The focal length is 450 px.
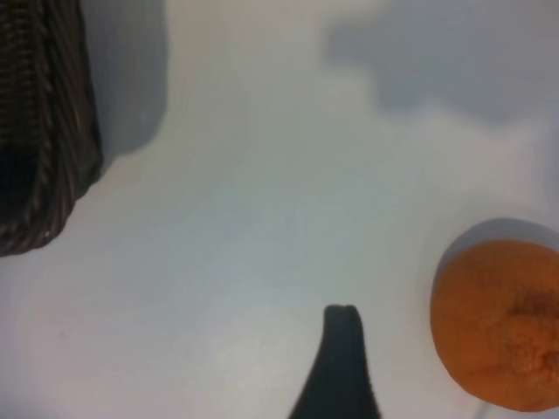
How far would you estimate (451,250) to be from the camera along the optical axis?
0.251m

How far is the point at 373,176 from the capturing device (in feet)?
0.834

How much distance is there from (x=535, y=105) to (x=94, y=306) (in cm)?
27.8

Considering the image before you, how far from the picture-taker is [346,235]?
10.12 inches

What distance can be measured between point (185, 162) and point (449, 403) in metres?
0.204

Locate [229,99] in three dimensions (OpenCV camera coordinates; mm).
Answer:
(-31, -59, 261)

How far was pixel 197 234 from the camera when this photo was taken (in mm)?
267

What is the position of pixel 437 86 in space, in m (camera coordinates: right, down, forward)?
(0.085, -0.062, 0.248)

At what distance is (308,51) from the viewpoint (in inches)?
10.03

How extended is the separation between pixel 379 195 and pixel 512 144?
0.247 ft

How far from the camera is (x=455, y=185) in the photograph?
250 mm

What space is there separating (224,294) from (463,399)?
0.483ft

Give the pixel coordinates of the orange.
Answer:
(502, 324)

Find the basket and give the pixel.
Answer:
(39, 131)

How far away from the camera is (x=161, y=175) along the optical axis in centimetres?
26.8

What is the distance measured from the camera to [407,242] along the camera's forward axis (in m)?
0.253
